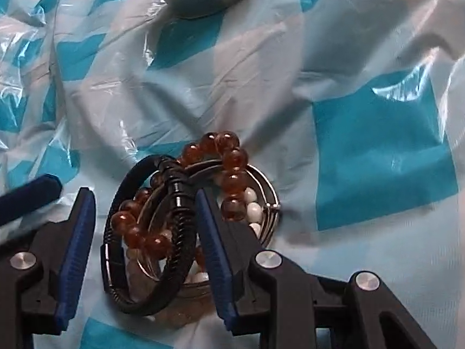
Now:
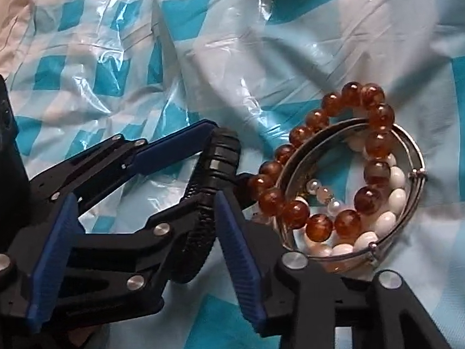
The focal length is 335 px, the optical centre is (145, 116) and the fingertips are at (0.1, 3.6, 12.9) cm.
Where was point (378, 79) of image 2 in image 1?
[241, 122]
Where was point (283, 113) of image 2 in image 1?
[156, 153]
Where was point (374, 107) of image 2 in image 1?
[228, 150]
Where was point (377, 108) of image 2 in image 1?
[231, 151]
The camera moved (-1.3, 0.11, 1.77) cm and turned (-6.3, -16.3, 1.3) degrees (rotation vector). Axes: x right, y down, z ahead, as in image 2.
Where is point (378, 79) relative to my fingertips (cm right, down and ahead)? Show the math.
In image 1: (241, 122)
Lens distortion: too large to triangulate
Estimated depth ≈ 12.2 cm
Right of the camera ≈ 10.3 cm
Down from the camera ≈ -1.7 cm
Offset = (right, down, depth) - fingertips = (10.3, -1.7, 12.2) - (0.1, 3.6, 12.9) = (10.2, -5.3, -0.7) cm
Between the fingers? no
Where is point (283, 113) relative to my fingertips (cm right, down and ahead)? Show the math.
In image 1: (156, 153)
Lens distortion: too large to triangulate
Estimated depth ≈ 17.1 cm
Right of the camera ≈ 7.5 cm
Down from the camera ≈ -0.2 cm
Offset = (right, down, depth) - fingertips = (7.5, -0.2, 17.1) - (0.1, 3.6, 12.9) = (7.4, -3.8, 4.2) cm
Between the fingers? no
